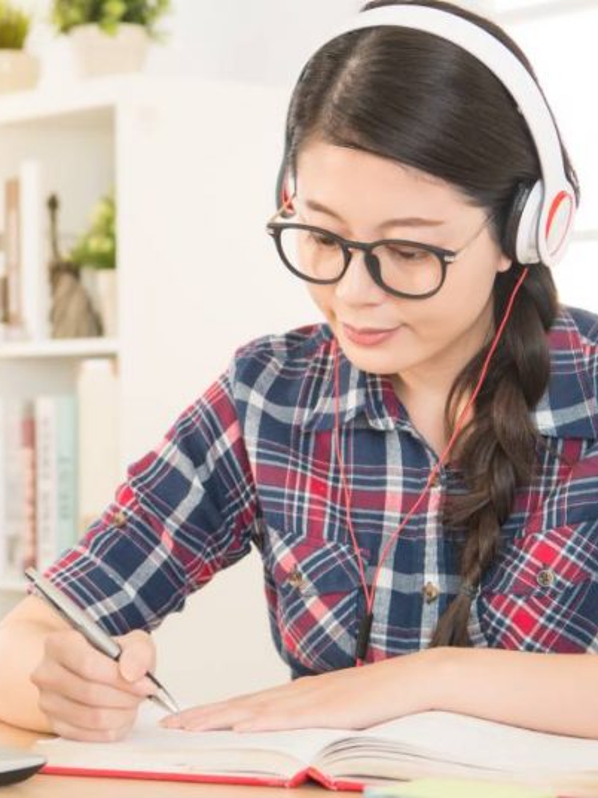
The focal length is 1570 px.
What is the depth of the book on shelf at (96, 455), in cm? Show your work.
Endpoints: (93, 358), (96, 517)
Physical size ≈ 28.5 cm
Size in the image = √((96 − 93)² + (517 − 358)²) = 159 px
Distance from the camera = focal length × physical size ÷ size in the image = 1570 × 28.5 ÷ 159 = 281.4 cm
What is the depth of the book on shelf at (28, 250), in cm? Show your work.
Endpoints: (30, 159), (29, 339)
Physical size ≈ 33.6 cm
Size in the image = √((30 − 29)² + (339 − 159)²) = 180 px
Distance from the camera = focal length × physical size ÷ size in the image = 1570 × 33.6 ÷ 180 = 293.1 cm
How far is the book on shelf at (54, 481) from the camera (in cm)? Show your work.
Endpoints: (55, 396), (57, 558)
Physical size ≈ 29.9 cm
Size in the image = √((57 − 55)² + (558 − 396)²) = 162 px
Distance from the camera = focal length × physical size ÷ size in the image = 1570 × 29.9 ÷ 162 = 289.8 cm
